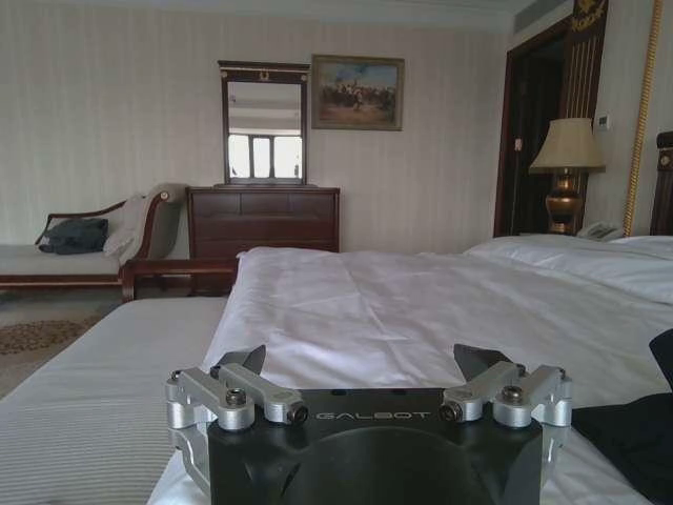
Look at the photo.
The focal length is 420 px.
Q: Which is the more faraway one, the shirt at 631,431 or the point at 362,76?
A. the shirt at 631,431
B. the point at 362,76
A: B
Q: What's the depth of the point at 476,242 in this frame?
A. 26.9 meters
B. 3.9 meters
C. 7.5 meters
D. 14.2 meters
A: B
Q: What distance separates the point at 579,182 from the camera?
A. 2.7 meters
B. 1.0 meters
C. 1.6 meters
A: A
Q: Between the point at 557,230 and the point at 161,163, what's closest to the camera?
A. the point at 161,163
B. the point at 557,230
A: B
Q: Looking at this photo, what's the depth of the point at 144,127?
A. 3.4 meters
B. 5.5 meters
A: A
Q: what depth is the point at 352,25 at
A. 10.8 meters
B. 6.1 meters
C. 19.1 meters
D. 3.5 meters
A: D
